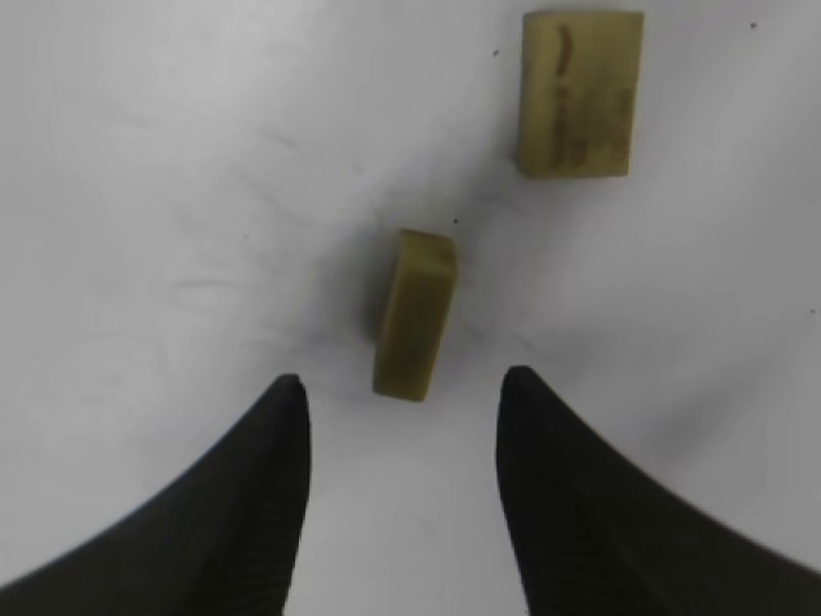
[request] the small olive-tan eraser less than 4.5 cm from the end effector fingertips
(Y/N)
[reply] Y.
